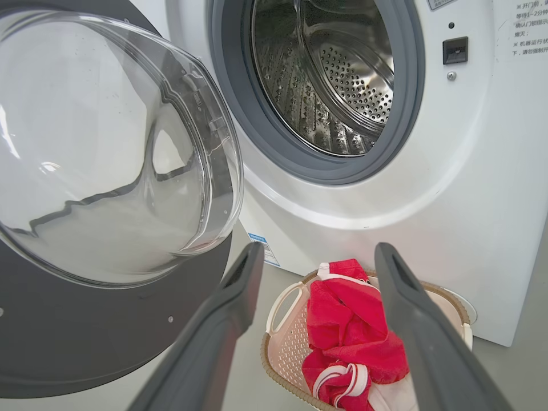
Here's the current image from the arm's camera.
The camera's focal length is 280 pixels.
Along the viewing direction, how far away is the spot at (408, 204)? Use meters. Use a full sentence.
The estimated depth of the spot at (408, 204) from the camera is 0.391 m.

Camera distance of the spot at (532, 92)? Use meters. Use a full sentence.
The distance from the camera to the spot at (532, 92) comes out to 0.221 m.

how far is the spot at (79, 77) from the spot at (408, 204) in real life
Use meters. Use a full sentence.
The actual distance between the spot at (408, 204) and the spot at (79, 77) is close to 0.408 m.

